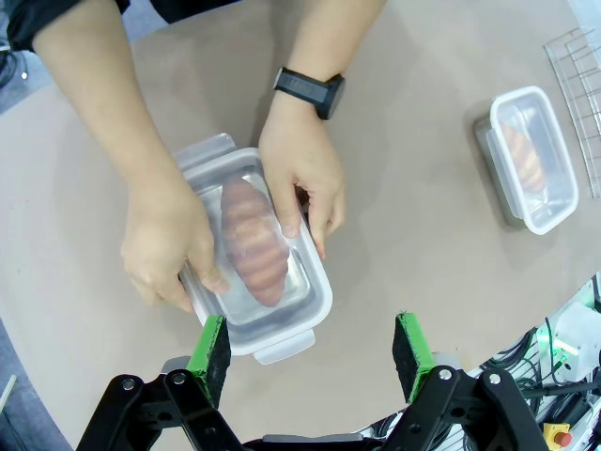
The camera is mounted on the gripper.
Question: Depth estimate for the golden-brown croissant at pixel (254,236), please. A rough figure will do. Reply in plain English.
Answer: The range from the camera to the golden-brown croissant at pixel (254,236) is 34 centimetres.

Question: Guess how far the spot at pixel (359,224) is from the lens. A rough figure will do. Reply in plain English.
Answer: The image puts the spot at pixel (359,224) at a depth of 40 centimetres.

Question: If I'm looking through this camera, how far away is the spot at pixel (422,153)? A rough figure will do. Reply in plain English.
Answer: The spot at pixel (422,153) is at a depth of 40 centimetres.

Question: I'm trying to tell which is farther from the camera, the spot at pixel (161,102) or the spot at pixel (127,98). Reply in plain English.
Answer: Of the pair the spot at pixel (161,102) and the spot at pixel (127,98), the one farther out is the spot at pixel (161,102).

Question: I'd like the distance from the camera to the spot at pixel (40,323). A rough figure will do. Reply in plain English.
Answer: The depth of the spot at pixel (40,323) is 35 centimetres.

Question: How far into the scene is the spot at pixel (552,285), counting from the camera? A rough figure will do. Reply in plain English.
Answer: The image puts the spot at pixel (552,285) at a depth of 45 centimetres.

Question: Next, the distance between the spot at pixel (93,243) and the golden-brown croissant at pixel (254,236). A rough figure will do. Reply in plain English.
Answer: The distance separating the spot at pixel (93,243) and the golden-brown croissant at pixel (254,236) is roughly 20 centimetres.

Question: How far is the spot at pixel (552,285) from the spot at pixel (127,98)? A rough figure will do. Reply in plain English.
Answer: The Euclidean distance from the spot at pixel (552,285) to the spot at pixel (127,98) measures 62 centimetres.

